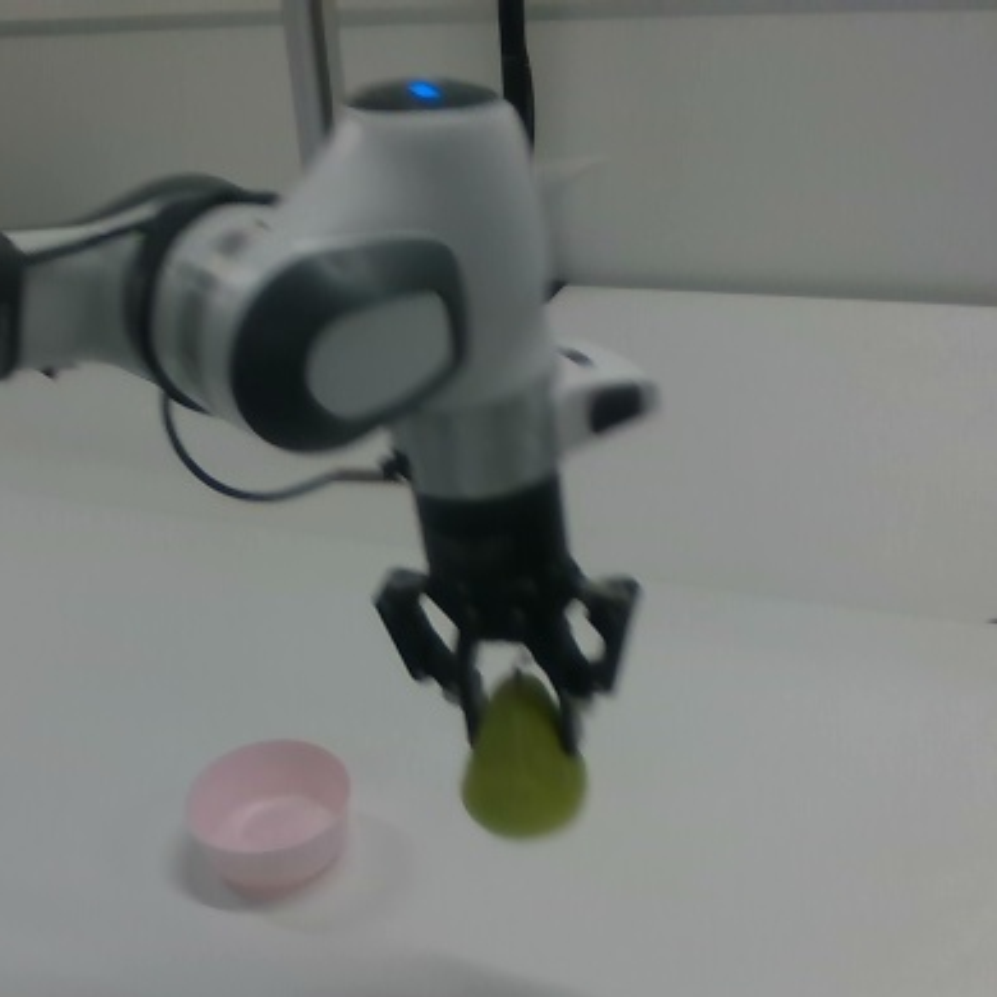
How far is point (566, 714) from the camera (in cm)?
82.5
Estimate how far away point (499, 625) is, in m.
0.807
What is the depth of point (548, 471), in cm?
75.6
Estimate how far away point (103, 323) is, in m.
0.713
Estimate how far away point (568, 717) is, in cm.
82.6
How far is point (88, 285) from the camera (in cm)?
70.2
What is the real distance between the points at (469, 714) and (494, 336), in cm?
24.1
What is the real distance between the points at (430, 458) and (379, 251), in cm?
11.9
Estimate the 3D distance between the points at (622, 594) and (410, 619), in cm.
11.6
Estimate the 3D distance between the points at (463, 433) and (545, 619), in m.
0.130
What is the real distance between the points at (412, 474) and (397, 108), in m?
0.172
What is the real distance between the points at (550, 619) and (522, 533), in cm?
6.5
